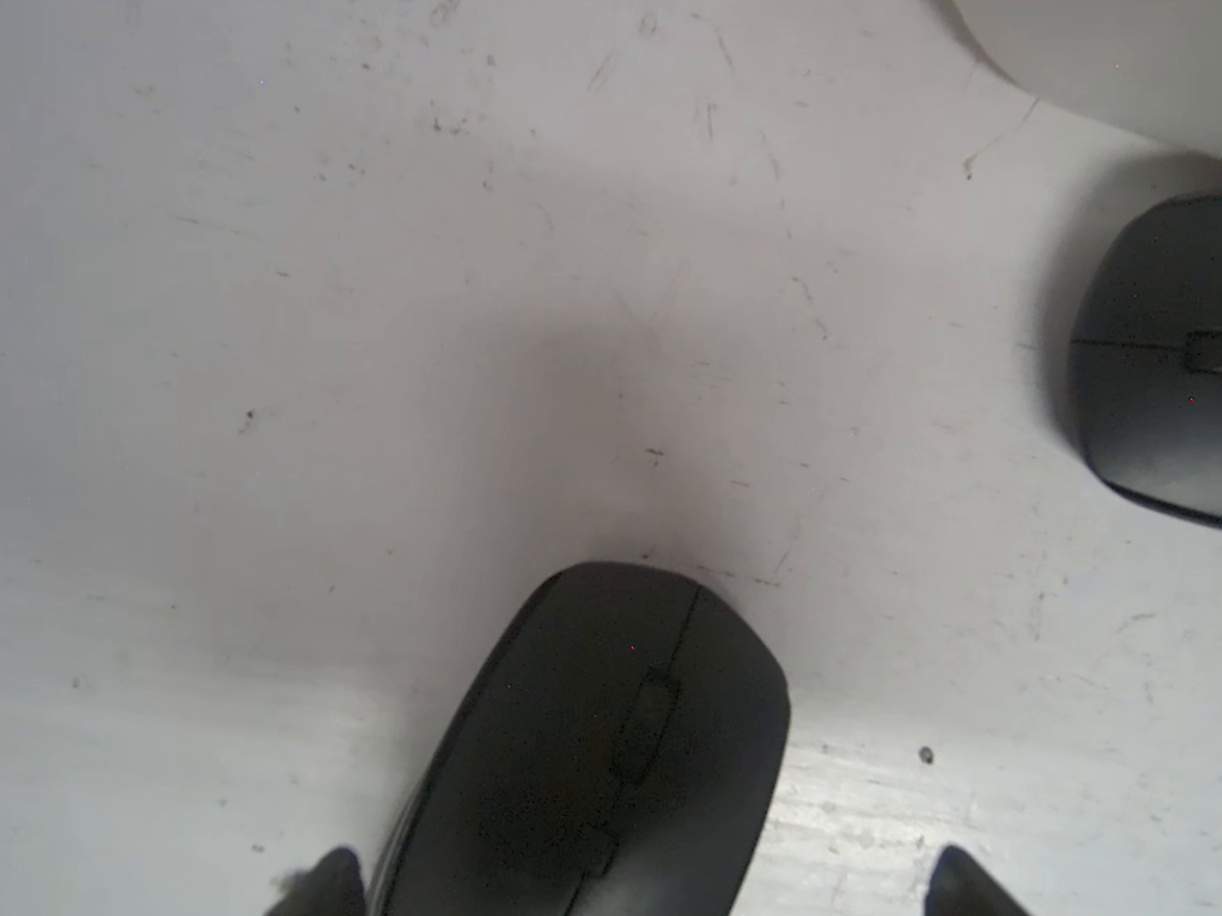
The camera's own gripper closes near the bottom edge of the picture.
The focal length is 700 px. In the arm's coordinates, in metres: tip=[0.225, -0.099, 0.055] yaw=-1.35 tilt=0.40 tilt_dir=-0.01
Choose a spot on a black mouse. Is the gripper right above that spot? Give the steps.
Black mouse: pixel (576, 845)
Going straight down, the gripper lands at: (628, 802)
Gap right in the image ≈ -0.008 m
Gap up in the image ≈ -0.005 m
Image right, in the arm's axes = (cos(yaw), sin(yaw)) = (cos(-1.35), sin(-1.35)) = (0.219, -0.976)
Image up, in the arm's axes = (-sin(yaw), cos(yaw)) = (0.976, 0.219)
Move = gap right * image right + gap up * image up = -0.008 * (0.219, -0.976) + (-0.005) * (0.976, 0.219) = (-0.007, 0.007) m
New position = tip + move = (0.225, -0.099) + (-0.007, 0.007) = (0.218, -0.092) m
Distance to move = sqrt((-0.007)^2 + 0.007^2) = 0.010 m
Lined up (within 0.02 m)? 0.010 < 0.02, so yes
